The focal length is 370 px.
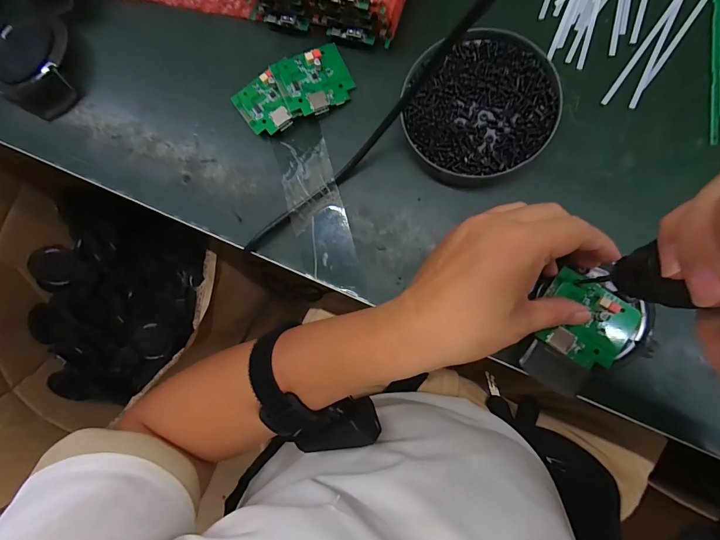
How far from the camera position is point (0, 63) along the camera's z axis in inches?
13.39

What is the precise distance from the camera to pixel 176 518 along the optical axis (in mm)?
234

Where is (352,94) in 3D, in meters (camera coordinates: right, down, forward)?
(-0.006, -0.147, 0.307)

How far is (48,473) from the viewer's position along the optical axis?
0.765 feet

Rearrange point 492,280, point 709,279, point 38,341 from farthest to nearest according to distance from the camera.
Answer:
1. point 38,341
2. point 492,280
3. point 709,279

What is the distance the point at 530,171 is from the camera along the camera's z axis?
0.947 feet

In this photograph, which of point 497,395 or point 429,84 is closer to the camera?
point 429,84

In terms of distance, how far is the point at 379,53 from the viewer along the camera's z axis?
1.010 ft

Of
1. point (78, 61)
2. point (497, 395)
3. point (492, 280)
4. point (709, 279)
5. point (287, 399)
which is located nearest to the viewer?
point (709, 279)

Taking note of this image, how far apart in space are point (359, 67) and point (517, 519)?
36.1cm

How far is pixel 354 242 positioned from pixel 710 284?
213mm

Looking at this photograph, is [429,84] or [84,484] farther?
[429,84]

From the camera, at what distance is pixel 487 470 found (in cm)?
28.9

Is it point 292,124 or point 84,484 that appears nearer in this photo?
point 84,484

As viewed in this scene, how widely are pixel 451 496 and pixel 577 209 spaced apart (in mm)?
227

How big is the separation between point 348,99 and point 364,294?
0.534ft

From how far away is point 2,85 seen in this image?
1.124 ft

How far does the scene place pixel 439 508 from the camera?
0.25 meters

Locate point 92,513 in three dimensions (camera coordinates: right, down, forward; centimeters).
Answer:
(-15.0, 13.7, 20.6)

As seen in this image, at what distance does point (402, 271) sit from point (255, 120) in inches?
6.96

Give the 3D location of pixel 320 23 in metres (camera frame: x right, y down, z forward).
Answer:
(-0.033, -0.208, 0.310)

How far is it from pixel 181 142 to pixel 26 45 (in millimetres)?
173

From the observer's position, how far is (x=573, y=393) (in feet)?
0.80
